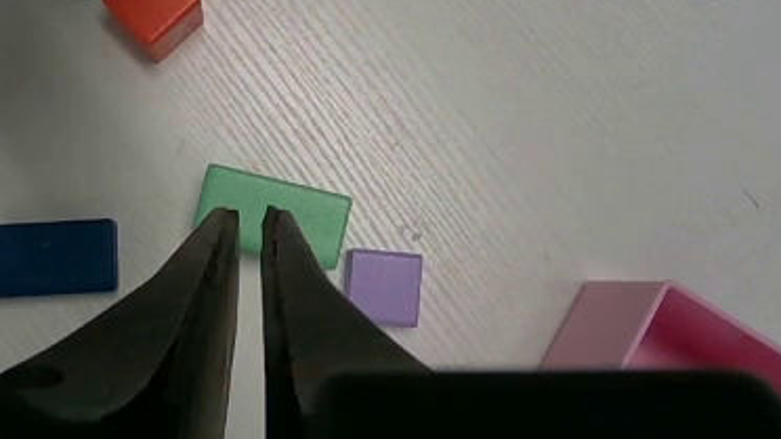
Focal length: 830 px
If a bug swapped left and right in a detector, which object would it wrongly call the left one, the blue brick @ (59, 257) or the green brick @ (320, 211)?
The green brick.
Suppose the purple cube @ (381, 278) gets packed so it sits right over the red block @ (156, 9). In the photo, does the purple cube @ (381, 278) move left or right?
Left.
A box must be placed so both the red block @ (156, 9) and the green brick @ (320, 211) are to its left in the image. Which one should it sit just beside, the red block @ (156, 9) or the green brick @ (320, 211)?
The green brick.
